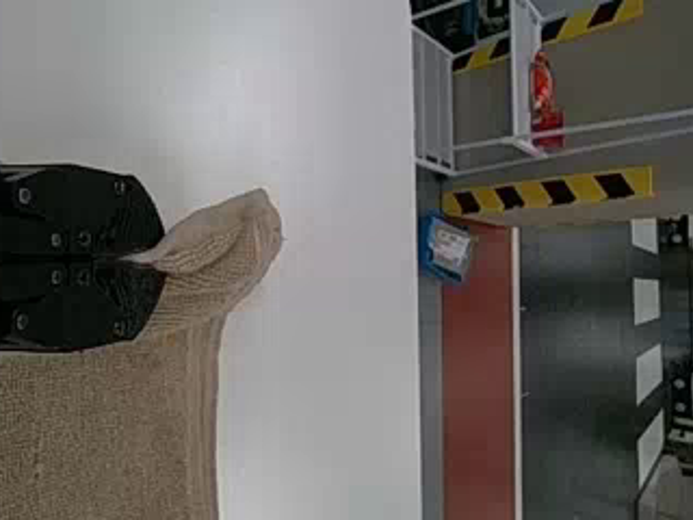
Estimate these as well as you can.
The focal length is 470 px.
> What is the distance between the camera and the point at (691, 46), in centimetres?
159.2cm
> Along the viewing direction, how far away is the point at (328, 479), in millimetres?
355mm
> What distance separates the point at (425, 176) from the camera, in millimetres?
2064mm
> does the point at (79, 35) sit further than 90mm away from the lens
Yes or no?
yes
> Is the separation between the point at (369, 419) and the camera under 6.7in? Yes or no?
no
